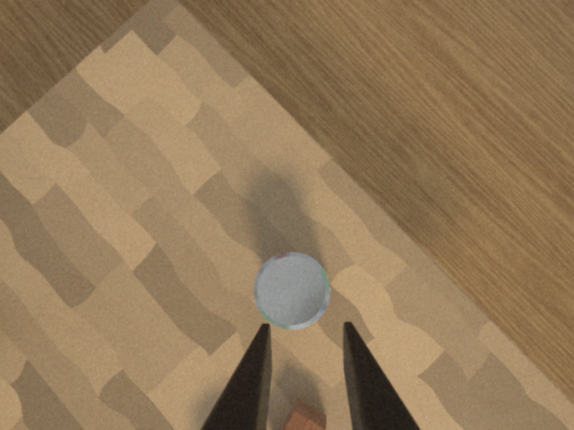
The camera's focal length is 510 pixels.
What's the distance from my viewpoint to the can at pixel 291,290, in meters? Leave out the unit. 0.435
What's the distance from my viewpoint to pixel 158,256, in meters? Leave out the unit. 0.573
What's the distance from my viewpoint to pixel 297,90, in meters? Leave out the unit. 1.475
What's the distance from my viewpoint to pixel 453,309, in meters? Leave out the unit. 0.540
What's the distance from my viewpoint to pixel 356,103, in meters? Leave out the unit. 1.456
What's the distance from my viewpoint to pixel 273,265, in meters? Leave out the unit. 0.439
